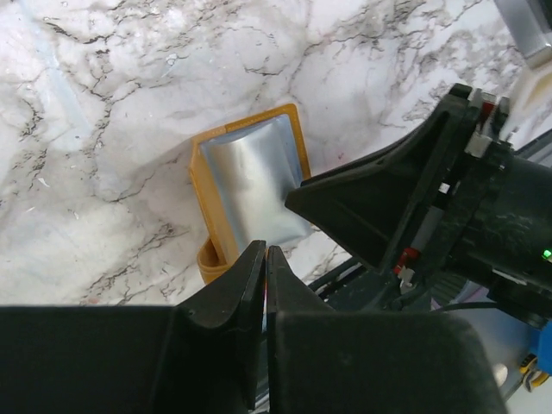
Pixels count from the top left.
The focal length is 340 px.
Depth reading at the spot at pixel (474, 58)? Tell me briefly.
14 in, roughly.

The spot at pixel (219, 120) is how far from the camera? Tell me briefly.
Approximately 9 in.

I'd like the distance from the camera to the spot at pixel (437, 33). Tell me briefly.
About 12 in from the camera.

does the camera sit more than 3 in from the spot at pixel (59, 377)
No

